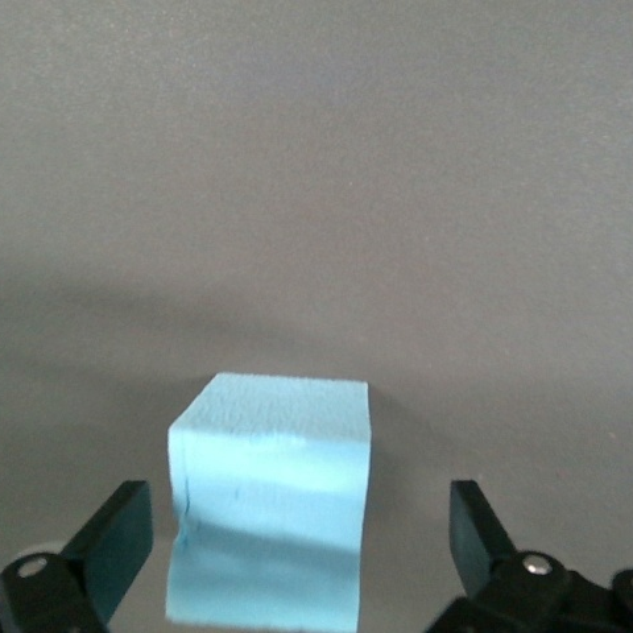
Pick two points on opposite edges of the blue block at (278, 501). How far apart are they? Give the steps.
True size: about 5.4 cm
Endpoints: (174, 497), (365, 506)
Size in the image = sqrt((365 - 174)^2 + (506 - 497)^2) = 191 px
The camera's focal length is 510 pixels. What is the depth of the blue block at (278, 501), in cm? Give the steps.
Distance = focal length * true size / size in the image = 510 * 5.4 / 191 = 14.4 cm
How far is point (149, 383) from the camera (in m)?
0.197
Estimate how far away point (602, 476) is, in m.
0.200
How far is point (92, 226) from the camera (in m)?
0.187
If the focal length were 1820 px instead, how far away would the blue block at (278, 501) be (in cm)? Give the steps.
Distance = focal length * true size / size in the image = 1820 * 5.4 / 191 = 51.5 cm
